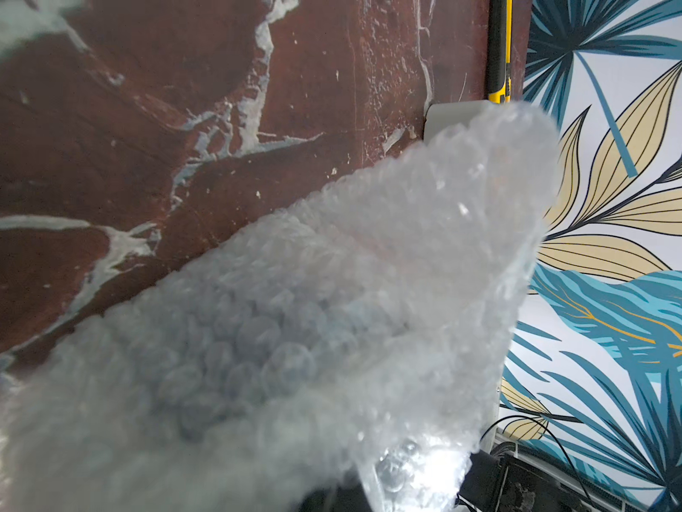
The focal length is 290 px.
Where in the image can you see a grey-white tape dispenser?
(453, 117)

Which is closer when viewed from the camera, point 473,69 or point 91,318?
point 91,318

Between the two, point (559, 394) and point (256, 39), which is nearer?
point (256, 39)

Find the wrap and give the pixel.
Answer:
(311,333)

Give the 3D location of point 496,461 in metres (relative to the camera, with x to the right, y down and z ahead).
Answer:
(0.200, 0.249, 0.389)

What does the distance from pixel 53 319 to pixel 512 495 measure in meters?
0.465

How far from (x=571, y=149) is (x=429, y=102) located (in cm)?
38.4

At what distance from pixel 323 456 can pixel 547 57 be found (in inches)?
24.73

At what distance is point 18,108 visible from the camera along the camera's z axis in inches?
3.06

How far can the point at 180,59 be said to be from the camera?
0.352ft

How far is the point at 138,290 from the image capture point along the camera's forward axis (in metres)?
0.109

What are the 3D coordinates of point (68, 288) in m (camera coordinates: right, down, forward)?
(-0.094, 0.011, 0.092)

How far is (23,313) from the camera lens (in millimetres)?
85

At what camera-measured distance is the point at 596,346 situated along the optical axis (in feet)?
1.798

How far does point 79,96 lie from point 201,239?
60 mm

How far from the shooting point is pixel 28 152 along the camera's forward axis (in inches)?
3.17

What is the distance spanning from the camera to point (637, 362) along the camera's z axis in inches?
20.32

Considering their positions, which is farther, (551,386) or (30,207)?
(551,386)

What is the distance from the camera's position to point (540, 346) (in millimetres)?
610
